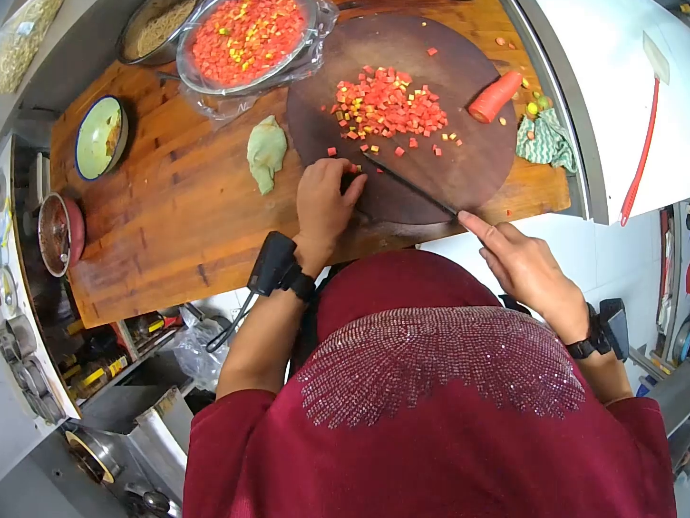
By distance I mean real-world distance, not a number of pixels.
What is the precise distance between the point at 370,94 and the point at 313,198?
0.172 metres

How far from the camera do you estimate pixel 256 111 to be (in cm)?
42.1

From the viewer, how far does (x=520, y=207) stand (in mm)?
415

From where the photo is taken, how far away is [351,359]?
180 mm

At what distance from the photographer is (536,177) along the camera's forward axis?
39.7 centimetres

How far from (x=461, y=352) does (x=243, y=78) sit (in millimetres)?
434

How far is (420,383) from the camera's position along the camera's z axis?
6.18 inches

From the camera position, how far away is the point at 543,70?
35.6cm

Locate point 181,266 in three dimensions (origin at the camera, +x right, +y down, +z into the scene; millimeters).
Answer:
(-315, 12, 502)

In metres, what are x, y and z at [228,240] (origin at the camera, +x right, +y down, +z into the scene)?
(-0.201, -0.034, 0.477)

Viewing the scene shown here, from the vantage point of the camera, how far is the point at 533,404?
135 mm

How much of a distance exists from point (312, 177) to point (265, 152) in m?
0.107

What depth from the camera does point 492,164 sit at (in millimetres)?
371

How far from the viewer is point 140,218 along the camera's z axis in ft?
1.643

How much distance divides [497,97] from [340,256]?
0.338 metres

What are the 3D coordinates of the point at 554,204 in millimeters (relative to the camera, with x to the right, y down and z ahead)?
(366, -100, 409)
